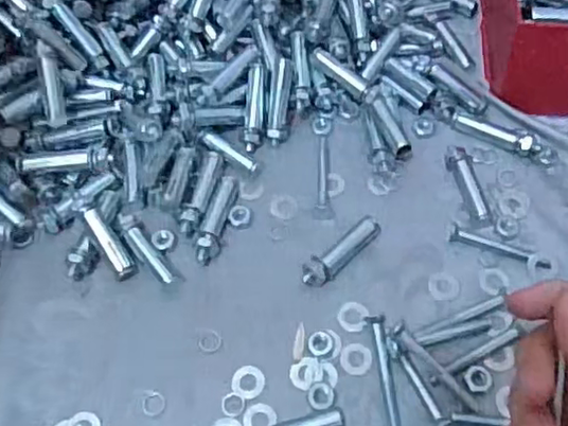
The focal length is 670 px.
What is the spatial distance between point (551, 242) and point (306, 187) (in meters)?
0.143

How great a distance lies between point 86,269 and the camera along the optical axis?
1.240ft

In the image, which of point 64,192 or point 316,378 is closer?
point 316,378

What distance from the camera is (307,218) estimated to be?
39.6 cm

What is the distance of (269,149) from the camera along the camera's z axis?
0.418m

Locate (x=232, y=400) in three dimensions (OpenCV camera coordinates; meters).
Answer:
(-0.025, 0.091, 0.344)

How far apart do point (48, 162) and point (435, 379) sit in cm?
25.1

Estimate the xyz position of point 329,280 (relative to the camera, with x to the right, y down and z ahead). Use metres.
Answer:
(0.025, 0.036, 0.373)

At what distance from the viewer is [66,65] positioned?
0.427 m

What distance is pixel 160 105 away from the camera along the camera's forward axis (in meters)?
0.423

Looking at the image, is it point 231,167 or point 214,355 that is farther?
point 231,167

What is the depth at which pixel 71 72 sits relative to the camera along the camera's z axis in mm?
428

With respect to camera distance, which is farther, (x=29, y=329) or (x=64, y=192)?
(x=64, y=192)

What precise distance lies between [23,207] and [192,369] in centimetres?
13.9

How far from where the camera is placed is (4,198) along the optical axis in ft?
1.288

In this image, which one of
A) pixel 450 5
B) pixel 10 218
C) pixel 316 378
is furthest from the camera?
pixel 450 5

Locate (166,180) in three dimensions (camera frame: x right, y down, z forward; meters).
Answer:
(-0.069, -0.020, 0.399)

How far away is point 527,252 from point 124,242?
22.3 centimetres

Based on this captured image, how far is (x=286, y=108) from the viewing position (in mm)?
420

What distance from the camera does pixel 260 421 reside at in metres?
0.340

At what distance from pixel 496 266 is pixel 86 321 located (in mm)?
223

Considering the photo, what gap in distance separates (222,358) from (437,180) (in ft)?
0.537

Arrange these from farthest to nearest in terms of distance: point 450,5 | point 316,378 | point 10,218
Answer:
point 450,5 > point 10,218 > point 316,378
